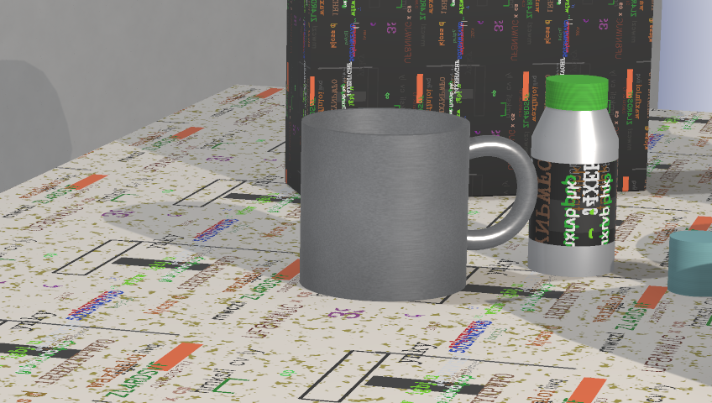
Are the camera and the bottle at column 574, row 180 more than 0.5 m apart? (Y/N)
Y.
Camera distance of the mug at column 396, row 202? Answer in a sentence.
I'd estimate 1.2 m.
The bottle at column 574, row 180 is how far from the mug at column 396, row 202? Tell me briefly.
Estimated: 0.1 m.
